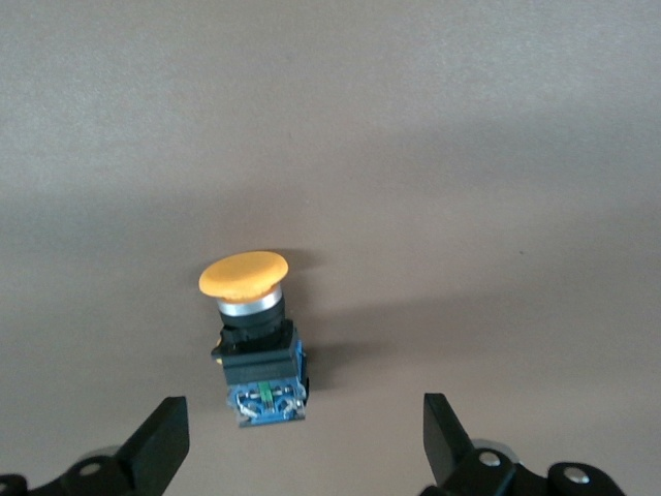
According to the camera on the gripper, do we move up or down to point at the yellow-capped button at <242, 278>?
up
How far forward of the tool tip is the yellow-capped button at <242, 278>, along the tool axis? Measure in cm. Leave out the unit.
0.8
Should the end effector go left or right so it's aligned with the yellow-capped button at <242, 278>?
left
